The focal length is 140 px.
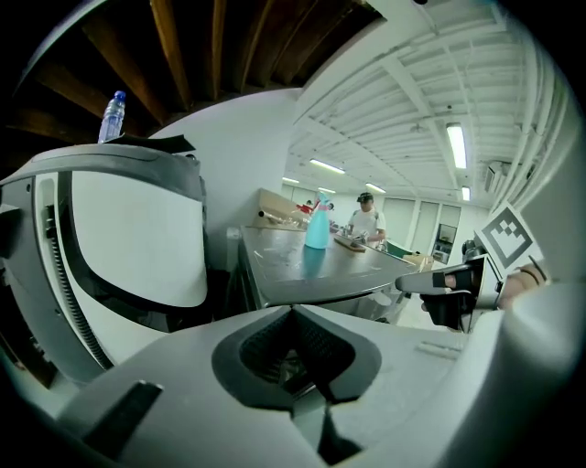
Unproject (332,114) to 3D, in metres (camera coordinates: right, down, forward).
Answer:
(0.667, -1.987, 1.815)

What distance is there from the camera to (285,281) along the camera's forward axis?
0.754 feet

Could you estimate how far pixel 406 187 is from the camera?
12.675 ft

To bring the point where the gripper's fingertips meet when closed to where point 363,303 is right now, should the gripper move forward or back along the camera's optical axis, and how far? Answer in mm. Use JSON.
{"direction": "forward", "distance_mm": 117}

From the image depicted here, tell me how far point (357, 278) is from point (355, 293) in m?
0.069

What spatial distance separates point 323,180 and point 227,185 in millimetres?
4546

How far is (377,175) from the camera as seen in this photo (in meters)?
3.839

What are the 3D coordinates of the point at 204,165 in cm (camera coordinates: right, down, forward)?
(-87.8, -68.6, 116.3)

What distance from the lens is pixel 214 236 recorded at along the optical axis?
4.595 ft

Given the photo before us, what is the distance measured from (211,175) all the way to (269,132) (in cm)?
82.1

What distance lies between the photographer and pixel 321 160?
3.856 meters

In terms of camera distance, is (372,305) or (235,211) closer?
(372,305)

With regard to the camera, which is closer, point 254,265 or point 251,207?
point 254,265

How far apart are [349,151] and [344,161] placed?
2.336 feet

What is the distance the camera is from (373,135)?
2.065 m

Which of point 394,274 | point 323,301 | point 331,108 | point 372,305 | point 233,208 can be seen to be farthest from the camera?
point 331,108

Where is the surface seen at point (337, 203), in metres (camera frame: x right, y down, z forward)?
(1.859, -1.283, 5.497)

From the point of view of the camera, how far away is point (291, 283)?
225 millimetres

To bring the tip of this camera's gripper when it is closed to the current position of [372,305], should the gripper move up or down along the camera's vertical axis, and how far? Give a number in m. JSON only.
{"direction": "down", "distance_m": 0.094}

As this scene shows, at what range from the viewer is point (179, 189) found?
0.787 feet

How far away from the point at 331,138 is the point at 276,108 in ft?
5.403

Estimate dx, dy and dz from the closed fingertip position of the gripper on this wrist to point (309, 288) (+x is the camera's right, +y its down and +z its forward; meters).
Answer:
(0.019, 0.037, 0.109)

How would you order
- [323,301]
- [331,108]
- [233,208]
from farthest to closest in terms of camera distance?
1. [331,108]
2. [233,208]
3. [323,301]

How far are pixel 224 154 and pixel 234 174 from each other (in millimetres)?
227

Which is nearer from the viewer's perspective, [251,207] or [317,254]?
[317,254]

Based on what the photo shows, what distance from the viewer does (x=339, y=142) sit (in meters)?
2.571

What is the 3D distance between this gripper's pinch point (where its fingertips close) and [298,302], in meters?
0.082
